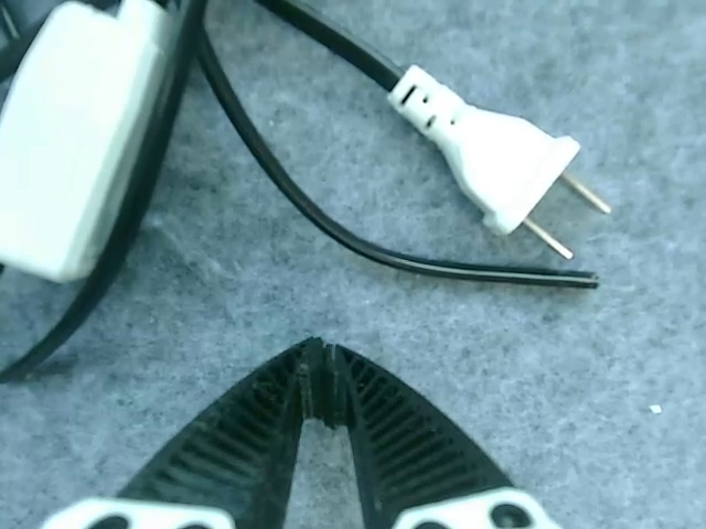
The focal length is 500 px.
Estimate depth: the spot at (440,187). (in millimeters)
127 mm
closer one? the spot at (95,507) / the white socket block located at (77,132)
The spot at (95,507)
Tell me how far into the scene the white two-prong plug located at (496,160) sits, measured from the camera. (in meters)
0.116 m
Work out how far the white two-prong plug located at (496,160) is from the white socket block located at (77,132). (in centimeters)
8.8 cm
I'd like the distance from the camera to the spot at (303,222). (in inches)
5.1 in
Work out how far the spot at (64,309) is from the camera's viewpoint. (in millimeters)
133 mm
